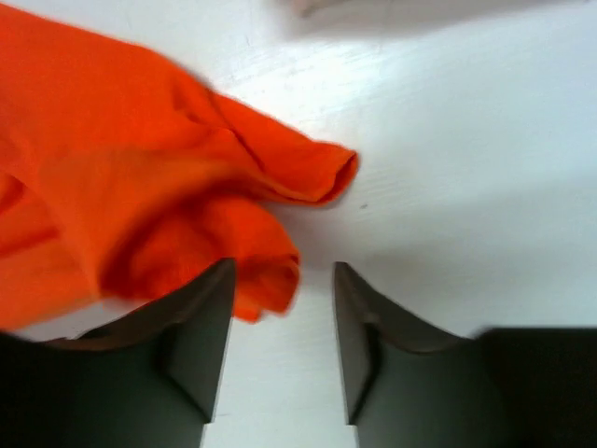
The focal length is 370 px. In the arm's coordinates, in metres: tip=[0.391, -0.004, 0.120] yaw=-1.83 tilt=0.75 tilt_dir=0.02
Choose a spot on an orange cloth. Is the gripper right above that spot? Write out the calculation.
Orange cloth: at (129, 215)
Where the gripper would land: (329, 228)
Gap right in the image ≈ -0.134 m
Gap up in the image ≈ 0.009 m
Image right, in the arm's axes = (cos(yaw), sin(yaw)) = (cos(-1.83), sin(-1.83)) = (-0.256, -0.967)
Image up, in the arm's axes = (-sin(yaw), cos(yaw)) = (0.967, -0.256)
Move = gap right * image right + gap up * image up = -0.134 * (-0.256, -0.967) + 0.009 * (0.967, -0.256) = (0.043, 0.127) m
Goal = tip + move = (0.391, -0.004) + (0.043, 0.127) = (0.434, 0.123) m
Distance to move = sqrt(0.043^2 + 0.127^2) = 0.134 m
Lined up (within 0.02 m)? 0.134 >= 0.02, so no
